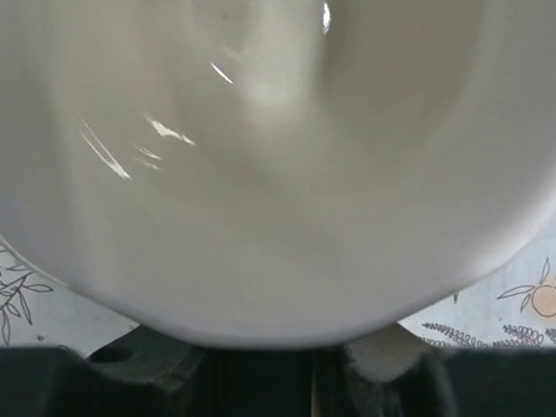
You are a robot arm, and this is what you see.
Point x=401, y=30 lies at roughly 9.7 centimeters from the camera.
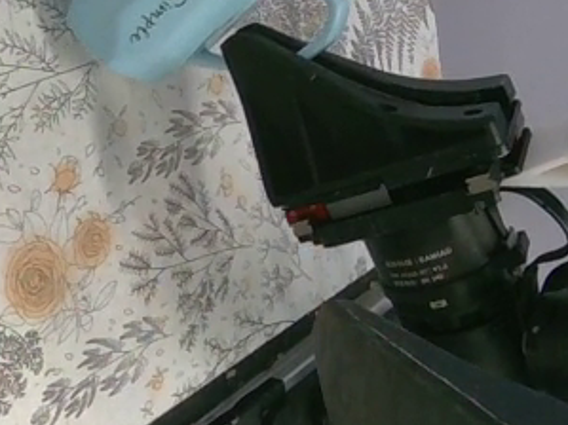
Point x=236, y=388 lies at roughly 53.5 centimeters from the camera.
